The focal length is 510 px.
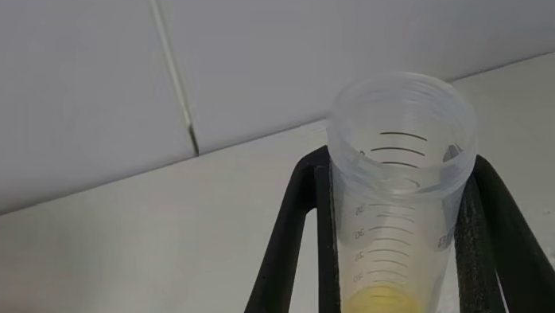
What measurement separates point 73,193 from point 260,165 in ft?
0.477

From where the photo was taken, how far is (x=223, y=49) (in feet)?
1.213

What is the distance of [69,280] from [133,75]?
14.8 cm

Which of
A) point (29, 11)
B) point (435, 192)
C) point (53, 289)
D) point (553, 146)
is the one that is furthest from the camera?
point (553, 146)

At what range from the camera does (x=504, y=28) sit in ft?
1.463

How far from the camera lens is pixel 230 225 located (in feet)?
1.280

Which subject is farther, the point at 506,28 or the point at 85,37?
the point at 506,28

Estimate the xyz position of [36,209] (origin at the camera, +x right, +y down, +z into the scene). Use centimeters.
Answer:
(-18.0, 4.1, 41.3)

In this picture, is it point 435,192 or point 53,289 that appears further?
point 53,289

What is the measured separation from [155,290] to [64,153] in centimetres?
11.9

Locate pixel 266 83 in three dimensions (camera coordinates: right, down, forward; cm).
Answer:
(-0.6, -5.6, 40.5)

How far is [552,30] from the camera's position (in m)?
0.471

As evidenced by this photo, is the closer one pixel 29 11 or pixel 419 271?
pixel 419 271

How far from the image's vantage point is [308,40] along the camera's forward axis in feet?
1.271

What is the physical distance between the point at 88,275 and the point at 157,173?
0.311 feet

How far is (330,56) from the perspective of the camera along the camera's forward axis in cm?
40.6

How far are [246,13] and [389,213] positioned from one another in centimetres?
27.2

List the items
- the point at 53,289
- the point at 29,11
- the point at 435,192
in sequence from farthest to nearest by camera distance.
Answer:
the point at 53,289, the point at 29,11, the point at 435,192

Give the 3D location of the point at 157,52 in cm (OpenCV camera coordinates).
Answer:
(-7.7, -6.8, 35.4)

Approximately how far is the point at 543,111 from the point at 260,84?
25.5cm

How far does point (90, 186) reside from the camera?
422 millimetres

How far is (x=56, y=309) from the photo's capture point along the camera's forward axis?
0.359m

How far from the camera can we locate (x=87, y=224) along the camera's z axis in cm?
40.1
